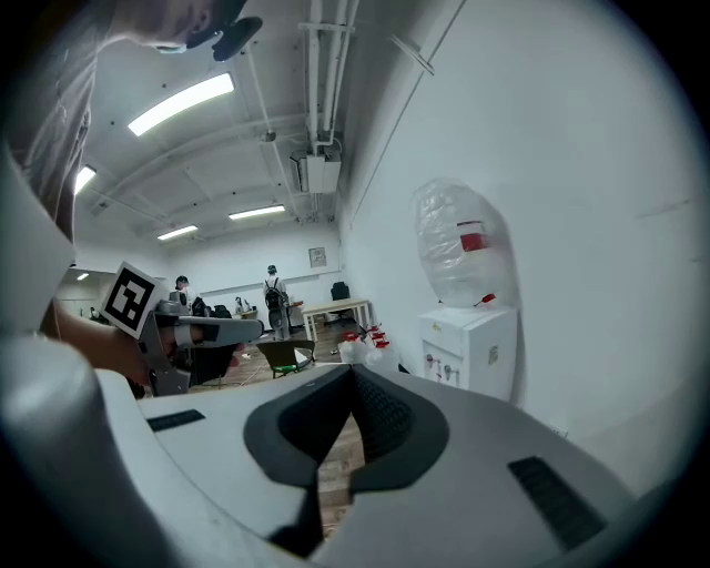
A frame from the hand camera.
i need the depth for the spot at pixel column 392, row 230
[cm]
149.8 cm, roughly.
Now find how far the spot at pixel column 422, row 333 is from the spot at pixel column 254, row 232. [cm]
About 524.9 cm, straight-line.
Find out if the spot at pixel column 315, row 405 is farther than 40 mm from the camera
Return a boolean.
True
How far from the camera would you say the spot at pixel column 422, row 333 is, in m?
0.686 m from the camera.
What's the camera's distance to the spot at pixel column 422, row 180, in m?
It's 0.932 m away.
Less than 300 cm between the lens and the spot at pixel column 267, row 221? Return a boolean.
False
